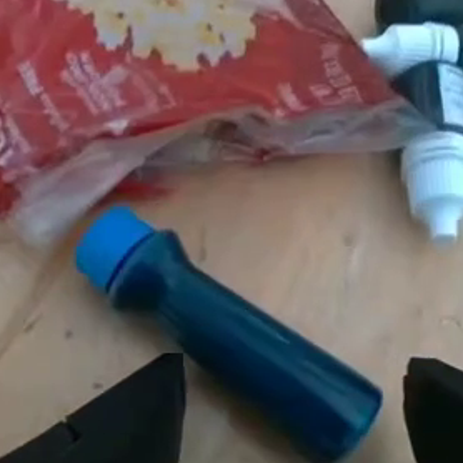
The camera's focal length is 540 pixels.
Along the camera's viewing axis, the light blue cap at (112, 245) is 10.2 centimetres out.
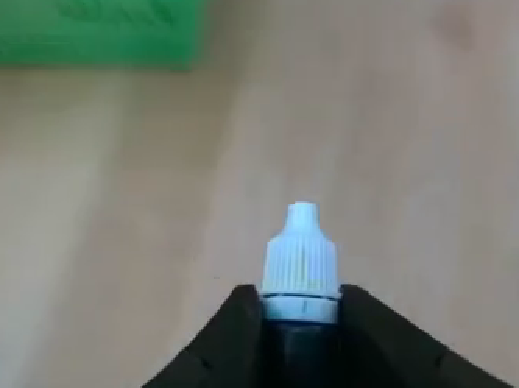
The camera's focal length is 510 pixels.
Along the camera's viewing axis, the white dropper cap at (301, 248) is 9.9 centimetres out.
